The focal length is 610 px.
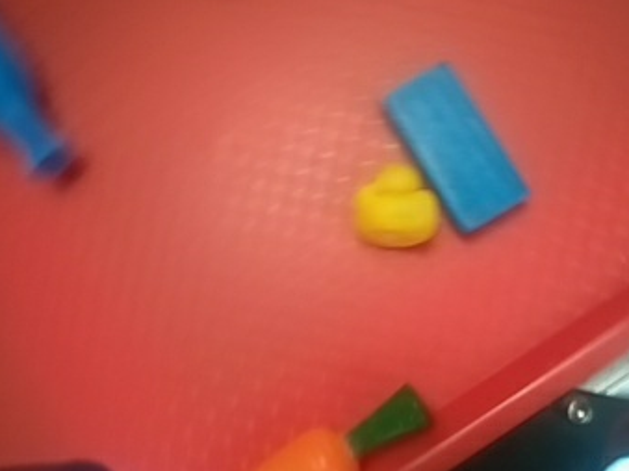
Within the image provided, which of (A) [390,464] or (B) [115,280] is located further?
(B) [115,280]

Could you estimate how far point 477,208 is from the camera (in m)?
0.221

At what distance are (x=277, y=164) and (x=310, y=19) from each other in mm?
61

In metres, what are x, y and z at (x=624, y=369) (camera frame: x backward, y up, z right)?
(-0.214, -0.049, 0.115)

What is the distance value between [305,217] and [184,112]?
66 mm

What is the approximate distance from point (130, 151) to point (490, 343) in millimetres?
165

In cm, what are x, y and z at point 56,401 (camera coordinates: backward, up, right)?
(-25.5, -6.8, -10.6)

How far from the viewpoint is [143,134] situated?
0.261 m

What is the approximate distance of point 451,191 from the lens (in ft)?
0.732

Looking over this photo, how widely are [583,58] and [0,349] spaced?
0.873 ft

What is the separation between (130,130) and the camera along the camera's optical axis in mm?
262

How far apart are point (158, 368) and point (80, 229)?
0.066 m

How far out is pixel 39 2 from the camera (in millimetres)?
274

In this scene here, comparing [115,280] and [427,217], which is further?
[115,280]

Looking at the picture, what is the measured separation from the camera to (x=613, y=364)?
0.698ft

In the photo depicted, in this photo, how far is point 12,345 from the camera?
0.260 m

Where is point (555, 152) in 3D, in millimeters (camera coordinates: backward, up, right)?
(-235, 33, 94)

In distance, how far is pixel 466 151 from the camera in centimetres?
22.4

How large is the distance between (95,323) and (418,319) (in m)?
0.131

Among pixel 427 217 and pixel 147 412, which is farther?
pixel 147 412

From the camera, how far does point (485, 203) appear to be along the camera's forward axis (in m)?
0.221
